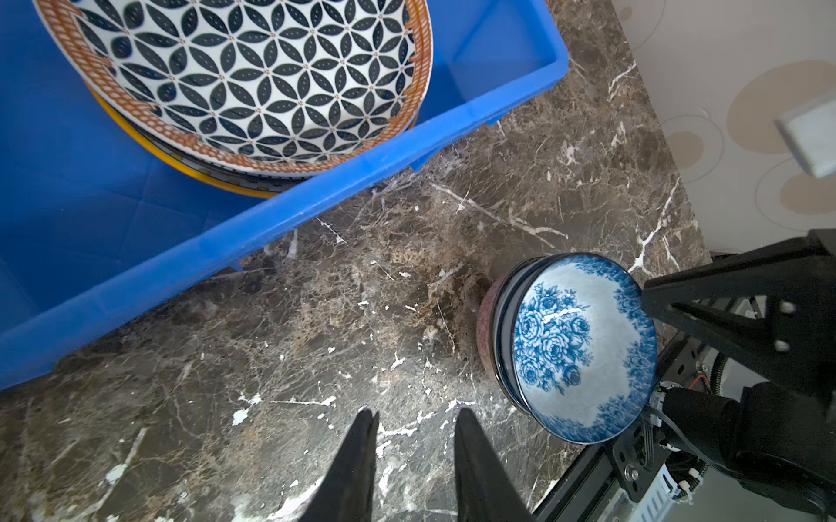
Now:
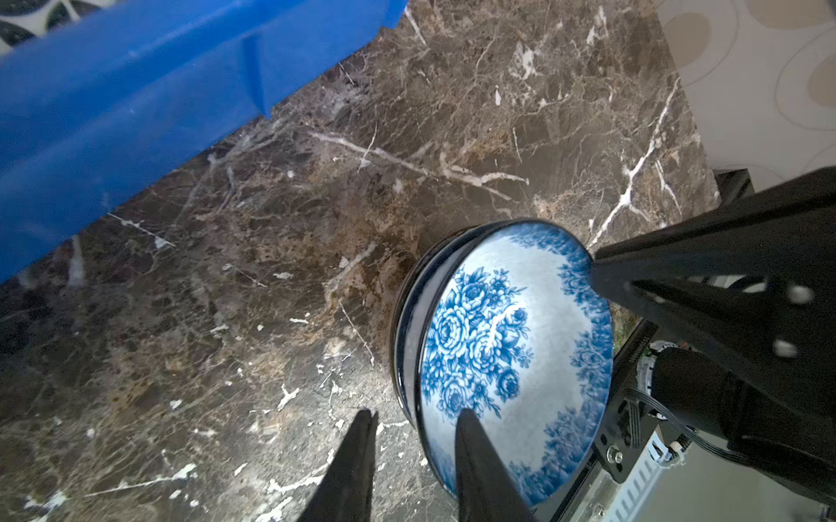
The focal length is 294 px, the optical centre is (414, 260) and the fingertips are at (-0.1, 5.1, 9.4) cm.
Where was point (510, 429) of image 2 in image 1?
[570, 404]
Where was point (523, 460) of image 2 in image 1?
[578, 420]
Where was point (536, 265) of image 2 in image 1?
[597, 289]
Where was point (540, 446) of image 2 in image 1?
[593, 415]
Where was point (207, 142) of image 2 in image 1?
[378, 182]
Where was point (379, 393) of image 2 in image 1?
[456, 375]
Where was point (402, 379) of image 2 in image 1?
[497, 351]
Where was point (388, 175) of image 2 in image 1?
[475, 218]
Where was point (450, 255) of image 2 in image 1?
[531, 273]
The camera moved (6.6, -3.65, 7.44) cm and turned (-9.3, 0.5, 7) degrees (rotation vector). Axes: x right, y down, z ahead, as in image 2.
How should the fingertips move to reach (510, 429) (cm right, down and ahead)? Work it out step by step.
In image 1: (570, 404)
Lens distortion: small
Corrected for the turn = (570, 404) rotated by (9.3, -0.5, -7) degrees = (571, 330)
Parallax in y = 330 - 429 = -99 px
Pixels from centre = 330 - 260 = 70 px
Depth = (focal length · move down - pixels from centre · move ahead) / parallax = (294 · (-3.65) - 70 · 7.44) / (-99) = (-1073.1 - 520.8) / (-99) = -1593.9 / (-99) = 16.1 cm
Right of the camera ≈ 5.3 cm
Down from the camera ≈ 8.7 cm
From the fingertips = (right, down, depth) - fingertips = (5.3, 8.7, 16.1) - (-0.1, 5.1, 9.4) = (5.4, 3.6, 6.7) cm
Between the fingers? no
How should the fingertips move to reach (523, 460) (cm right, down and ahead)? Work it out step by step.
In image 1: (578, 420)
Lens distortion: small
Corrected for the turn = (578, 420) rotated by (9.3, -0.5, -7) degrees = (578, 343)
Parallax in y = 343 - 460 = -117 px
Pixels from centre = 343 - 260 = 83 px
Depth = (focal length · move down - pixels from centre · move ahead) / parallax = (294 · (-3.65) - 83 · 7.44) / (-117) = (-1073.1 - 617.52) / (-117) = -1690.62 / (-117) = 14.4 cm
Right of the camera ≈ 5.4 cm
Down from the camera ≈ 9.2 cm
From the fingertips = (right, down, depth) - fingertips = (5.4, 9.2, 14.4) - (-0.1, 5.1, 9.4) = (5.5, 4.1, 5.0) cm
Between the fingers? no
